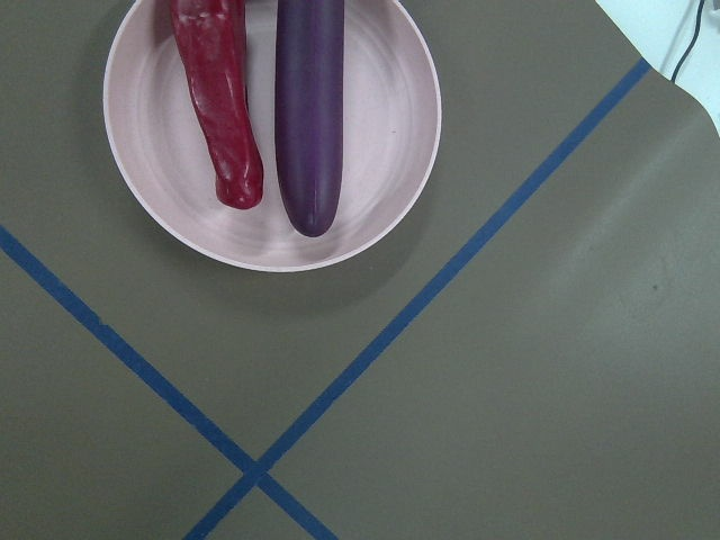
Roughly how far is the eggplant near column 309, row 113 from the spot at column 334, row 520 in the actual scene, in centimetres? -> 25.5 cm
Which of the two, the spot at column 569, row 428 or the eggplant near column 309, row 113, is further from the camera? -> the spot at column 569, row 428
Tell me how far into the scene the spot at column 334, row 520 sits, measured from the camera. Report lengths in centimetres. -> 33.9 cm
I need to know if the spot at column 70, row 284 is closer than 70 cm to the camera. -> yes
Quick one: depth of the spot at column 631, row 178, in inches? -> 14.8 in
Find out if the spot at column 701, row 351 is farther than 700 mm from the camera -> no
